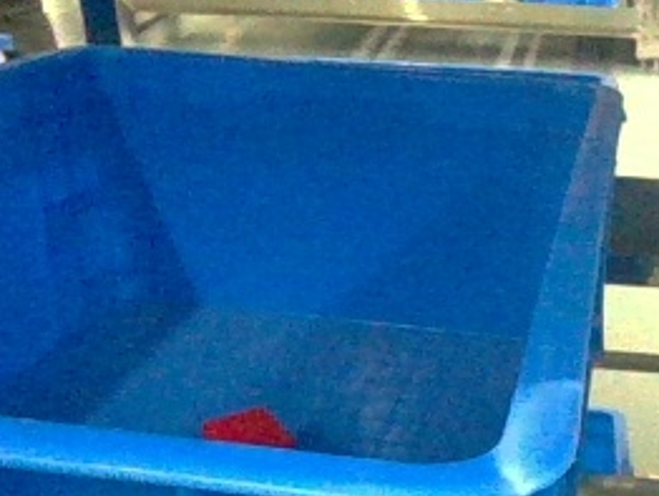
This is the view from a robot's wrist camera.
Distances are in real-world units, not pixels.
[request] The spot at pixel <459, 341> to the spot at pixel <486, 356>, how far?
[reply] 1.0 inches
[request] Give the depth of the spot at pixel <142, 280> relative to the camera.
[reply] 26.9 inches
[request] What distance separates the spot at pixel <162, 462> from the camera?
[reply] 7.4 inches
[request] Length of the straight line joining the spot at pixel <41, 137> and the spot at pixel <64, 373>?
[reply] 5.2 inches
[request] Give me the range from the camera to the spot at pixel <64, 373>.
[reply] 23.8 inches
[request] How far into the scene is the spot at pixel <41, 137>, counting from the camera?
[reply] 23.4 inches
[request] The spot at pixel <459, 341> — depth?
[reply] 24.6 inches
